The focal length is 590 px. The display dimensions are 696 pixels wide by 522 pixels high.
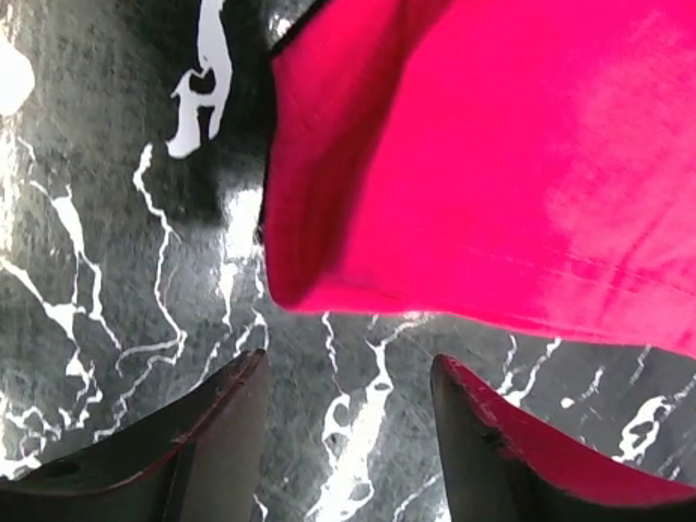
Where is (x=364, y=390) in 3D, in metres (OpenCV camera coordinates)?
(0.006, 0.050, 0.226)

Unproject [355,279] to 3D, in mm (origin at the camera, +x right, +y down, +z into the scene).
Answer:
(2, 5, 163)

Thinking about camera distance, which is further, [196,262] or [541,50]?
[196,262]

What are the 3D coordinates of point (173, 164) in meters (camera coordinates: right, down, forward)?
(-0.048, -0.026, 0.163)

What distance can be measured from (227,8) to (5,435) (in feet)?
0.500

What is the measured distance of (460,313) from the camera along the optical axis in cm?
18.9

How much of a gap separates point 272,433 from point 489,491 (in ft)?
0.492

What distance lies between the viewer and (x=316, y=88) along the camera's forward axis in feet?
0.512

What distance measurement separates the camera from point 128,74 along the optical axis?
0.149 m

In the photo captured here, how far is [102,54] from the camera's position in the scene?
145mm

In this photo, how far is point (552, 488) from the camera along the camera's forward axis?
2.57 inches

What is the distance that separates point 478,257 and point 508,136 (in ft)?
0.120

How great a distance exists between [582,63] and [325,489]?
191 millimetres

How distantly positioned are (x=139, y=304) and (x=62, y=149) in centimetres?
5.1

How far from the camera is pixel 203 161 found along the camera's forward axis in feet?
0.541

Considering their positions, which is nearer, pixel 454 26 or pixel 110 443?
pixel 110 443

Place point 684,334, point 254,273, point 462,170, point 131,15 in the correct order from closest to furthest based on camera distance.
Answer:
point 131,15, point 462,170, point 254,273, point 684,334

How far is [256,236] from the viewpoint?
0.181 meters

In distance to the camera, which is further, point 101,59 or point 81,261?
point 81,261

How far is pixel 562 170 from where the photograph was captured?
0.177 m

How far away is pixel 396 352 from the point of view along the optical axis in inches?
8.69

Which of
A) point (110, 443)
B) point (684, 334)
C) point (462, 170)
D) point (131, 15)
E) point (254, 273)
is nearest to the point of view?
point (110, 443)

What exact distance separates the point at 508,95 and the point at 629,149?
4.9cm
